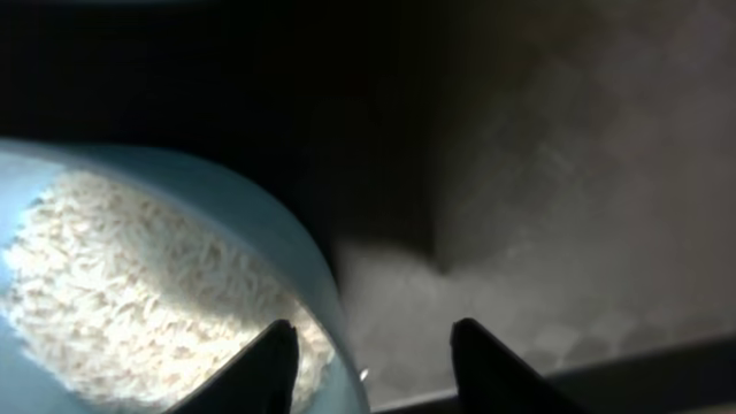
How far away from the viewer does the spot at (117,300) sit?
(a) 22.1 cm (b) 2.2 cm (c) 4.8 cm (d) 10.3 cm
d
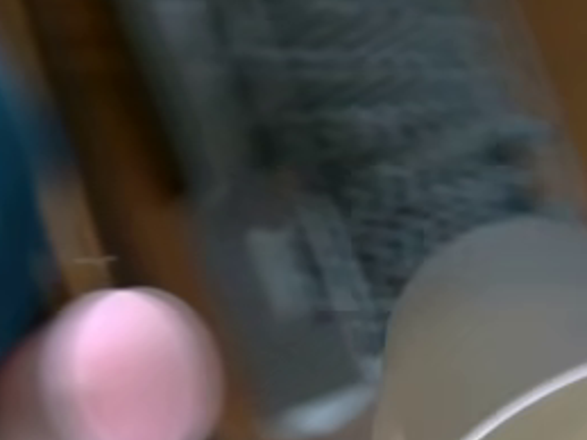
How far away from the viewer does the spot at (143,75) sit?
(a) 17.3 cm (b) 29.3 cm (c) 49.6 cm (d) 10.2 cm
c
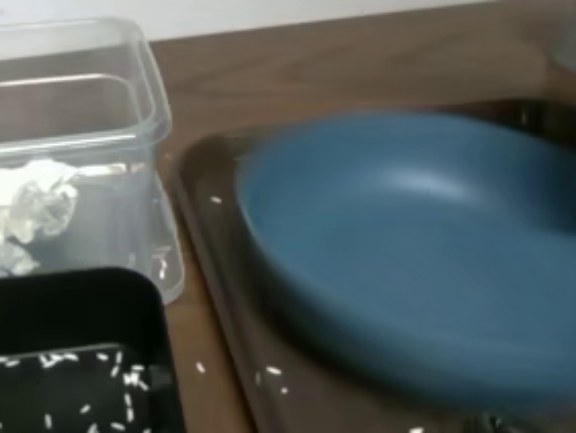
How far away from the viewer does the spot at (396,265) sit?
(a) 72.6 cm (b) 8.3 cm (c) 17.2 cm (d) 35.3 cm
d
